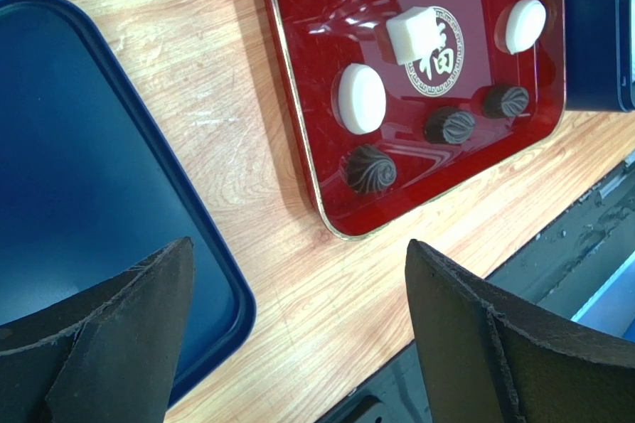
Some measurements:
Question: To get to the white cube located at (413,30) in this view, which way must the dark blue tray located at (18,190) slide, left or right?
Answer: right

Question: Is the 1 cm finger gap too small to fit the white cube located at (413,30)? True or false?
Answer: True.

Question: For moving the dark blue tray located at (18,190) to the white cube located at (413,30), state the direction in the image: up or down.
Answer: up

